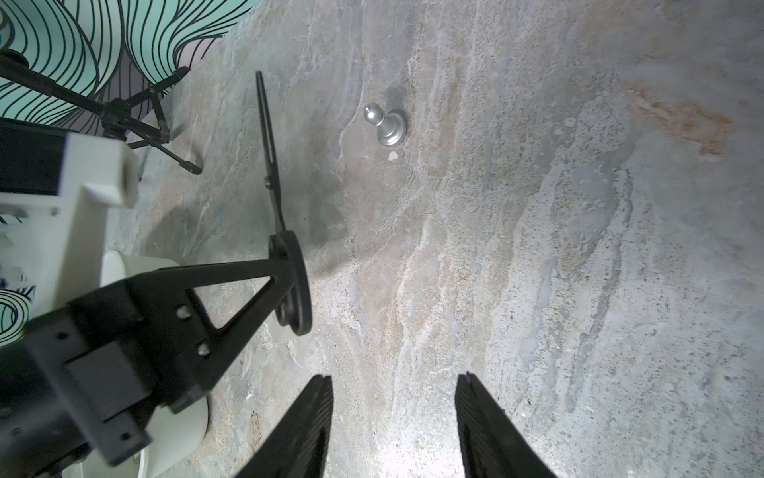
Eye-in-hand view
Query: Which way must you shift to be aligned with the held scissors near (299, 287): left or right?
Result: Left
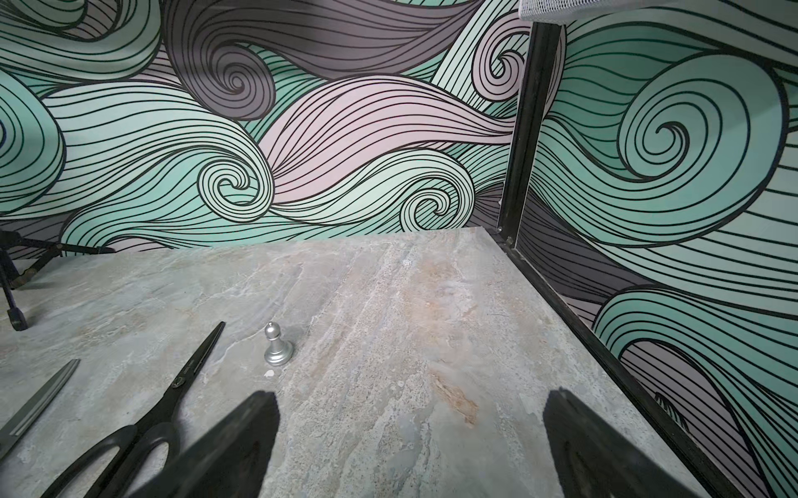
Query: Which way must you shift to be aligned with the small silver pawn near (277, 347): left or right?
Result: Left
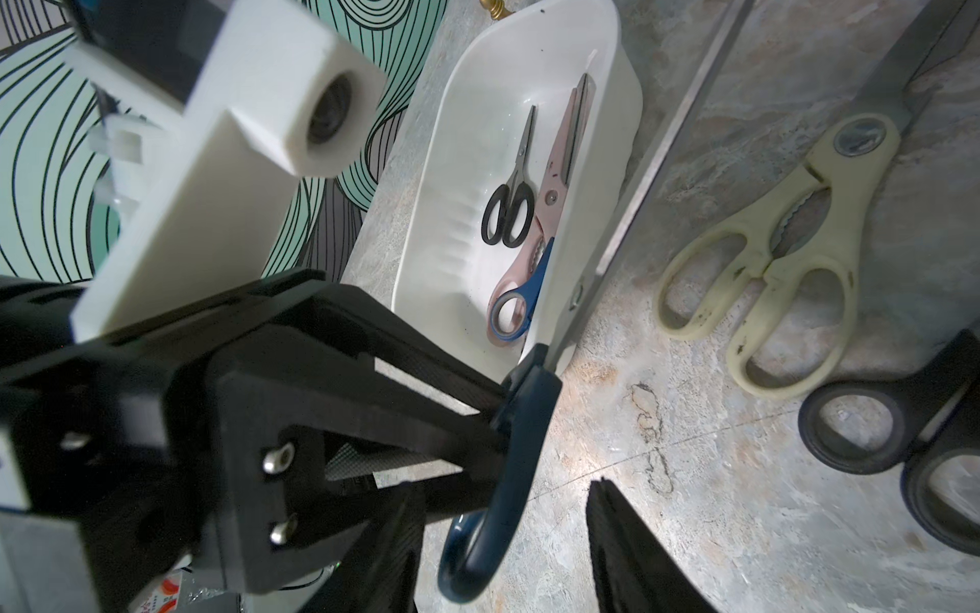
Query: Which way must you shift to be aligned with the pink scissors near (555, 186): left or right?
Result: Right
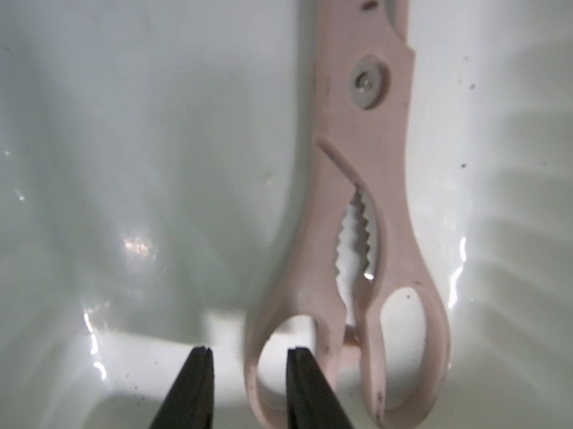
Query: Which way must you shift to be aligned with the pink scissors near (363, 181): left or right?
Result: Right
